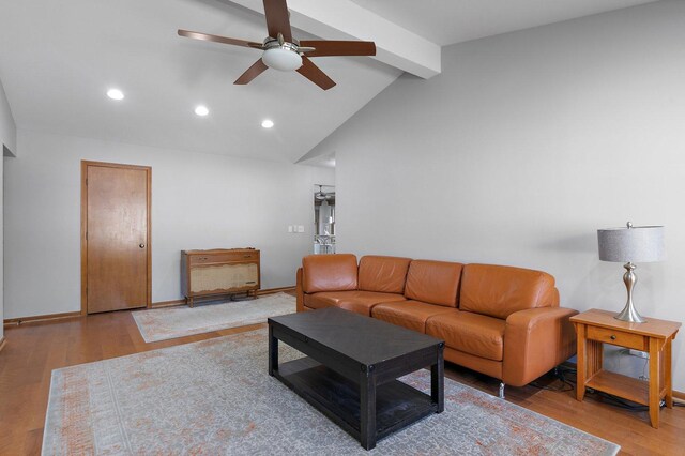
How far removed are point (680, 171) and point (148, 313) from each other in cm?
583

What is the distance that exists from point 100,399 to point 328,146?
442 centimetres

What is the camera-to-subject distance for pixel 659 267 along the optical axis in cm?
254

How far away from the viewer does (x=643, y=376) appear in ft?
8.59

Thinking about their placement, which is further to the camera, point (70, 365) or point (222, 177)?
point (222, 177)

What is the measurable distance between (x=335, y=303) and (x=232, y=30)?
2.82 m

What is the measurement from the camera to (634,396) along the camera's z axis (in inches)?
88.5

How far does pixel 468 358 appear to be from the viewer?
2.67 meters

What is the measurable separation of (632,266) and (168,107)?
16.1 ft

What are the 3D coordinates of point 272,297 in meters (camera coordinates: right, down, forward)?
(-1.18, 1.16, 5.95)

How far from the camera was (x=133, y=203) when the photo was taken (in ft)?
16.7

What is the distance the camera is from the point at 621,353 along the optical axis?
8.92 ft

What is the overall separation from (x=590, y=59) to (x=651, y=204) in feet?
4.11

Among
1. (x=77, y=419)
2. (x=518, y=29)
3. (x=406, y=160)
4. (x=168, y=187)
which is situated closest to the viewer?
(x=77, y=419)

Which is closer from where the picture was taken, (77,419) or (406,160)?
(77,419)

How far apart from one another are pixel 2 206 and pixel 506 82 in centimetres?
547

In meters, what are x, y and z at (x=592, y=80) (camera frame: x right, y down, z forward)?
(2.02, -1.19, 2.85)

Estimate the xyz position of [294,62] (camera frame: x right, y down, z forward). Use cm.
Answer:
(-34, -118, 251)

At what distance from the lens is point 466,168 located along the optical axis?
377 centimetres

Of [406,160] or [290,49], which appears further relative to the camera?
[406,160]

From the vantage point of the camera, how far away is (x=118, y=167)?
4.97 meters

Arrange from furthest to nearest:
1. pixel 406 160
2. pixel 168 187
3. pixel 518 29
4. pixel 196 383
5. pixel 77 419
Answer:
pixel 168 187, pixel 406 160, pixel 518 29, pixel 196 383, pixel 77 419

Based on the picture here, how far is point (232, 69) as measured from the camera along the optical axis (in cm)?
383
